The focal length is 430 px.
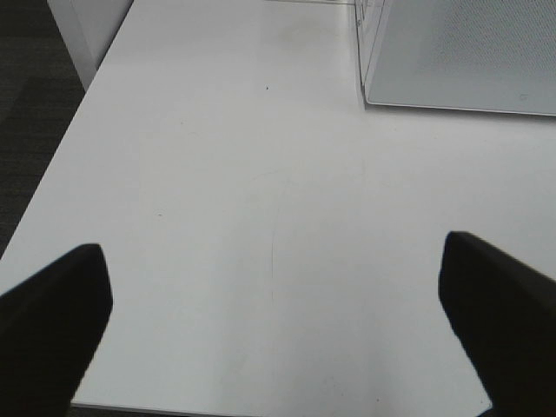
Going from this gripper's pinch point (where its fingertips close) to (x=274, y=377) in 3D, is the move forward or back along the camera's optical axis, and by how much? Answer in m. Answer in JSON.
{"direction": "forward", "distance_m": 0.219}

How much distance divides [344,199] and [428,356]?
16.8 cm

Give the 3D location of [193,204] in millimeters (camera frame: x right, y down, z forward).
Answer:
(-86, 16, 443)

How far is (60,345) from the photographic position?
97 mm

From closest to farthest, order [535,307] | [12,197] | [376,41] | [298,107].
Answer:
[535,307], [376,41], [298,107], [12,197]

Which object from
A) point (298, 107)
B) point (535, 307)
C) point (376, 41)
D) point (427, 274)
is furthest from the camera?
point (298, 107)

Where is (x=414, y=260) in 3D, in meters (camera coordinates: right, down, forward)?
(0.131, 0.067, 0.408)

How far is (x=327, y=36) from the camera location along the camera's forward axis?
0.642 m

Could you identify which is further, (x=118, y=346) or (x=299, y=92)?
(x=299, y=92)

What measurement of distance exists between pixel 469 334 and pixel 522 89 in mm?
469

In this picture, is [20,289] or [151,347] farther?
[151,347]

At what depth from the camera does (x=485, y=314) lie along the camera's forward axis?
0.102 m

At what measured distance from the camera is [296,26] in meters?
0.657

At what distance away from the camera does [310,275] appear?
39.5cm

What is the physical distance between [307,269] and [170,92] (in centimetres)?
30.2

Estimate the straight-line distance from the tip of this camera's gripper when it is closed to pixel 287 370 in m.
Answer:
0.249

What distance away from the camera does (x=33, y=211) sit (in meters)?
0.434

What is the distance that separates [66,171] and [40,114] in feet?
4.382

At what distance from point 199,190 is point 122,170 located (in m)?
0.090

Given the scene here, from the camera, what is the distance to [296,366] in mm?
345

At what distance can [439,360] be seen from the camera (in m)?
0.351

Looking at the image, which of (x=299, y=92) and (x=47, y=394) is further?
(x=299, y=92)

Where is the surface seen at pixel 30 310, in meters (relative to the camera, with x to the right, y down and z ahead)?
(-0.049, 0.024, 0.087)

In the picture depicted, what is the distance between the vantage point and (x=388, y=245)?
0.417 m

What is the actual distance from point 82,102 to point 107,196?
0.527ft

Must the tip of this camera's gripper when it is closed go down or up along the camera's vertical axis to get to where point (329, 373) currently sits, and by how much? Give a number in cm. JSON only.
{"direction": "down", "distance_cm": 11.4}

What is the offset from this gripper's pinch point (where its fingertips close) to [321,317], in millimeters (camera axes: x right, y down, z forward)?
(39, 79, 250)
